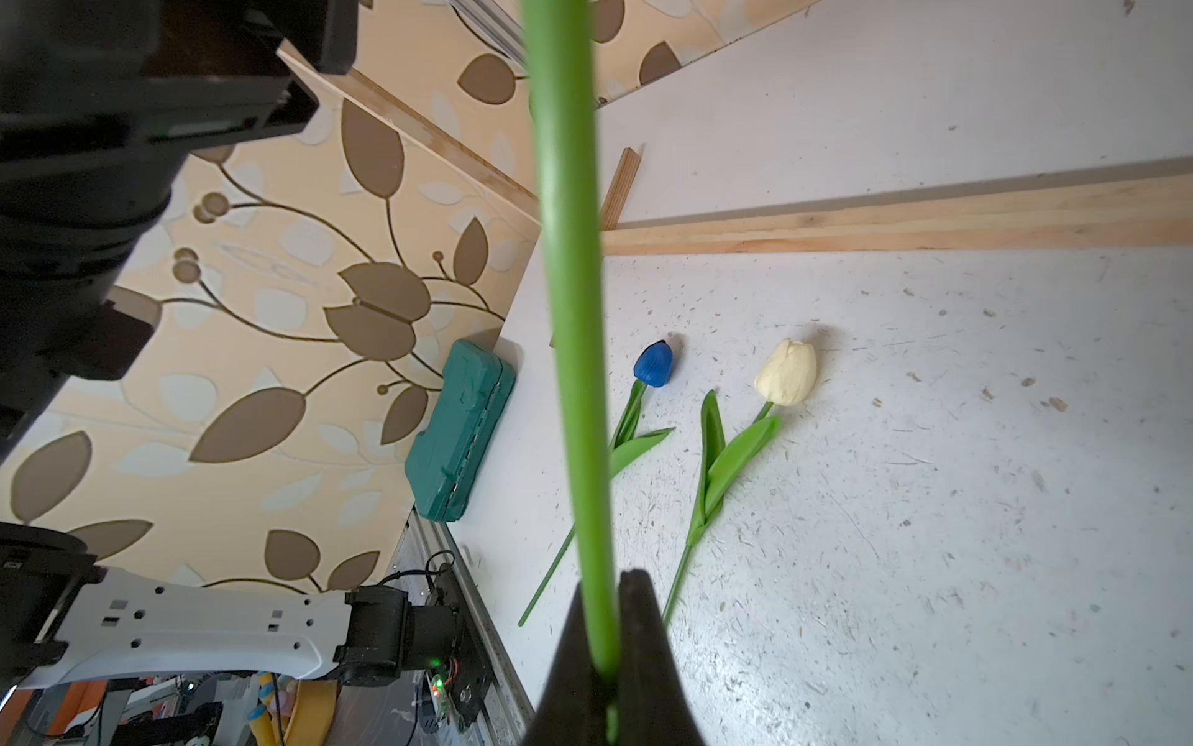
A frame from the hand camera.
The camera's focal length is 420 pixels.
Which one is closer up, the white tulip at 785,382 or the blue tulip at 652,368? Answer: The white tulip.
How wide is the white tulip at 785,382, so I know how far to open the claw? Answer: Roughly 3.3 centimetres.
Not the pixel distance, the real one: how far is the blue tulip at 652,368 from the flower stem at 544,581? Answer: Roughly 24.4 centimetres.
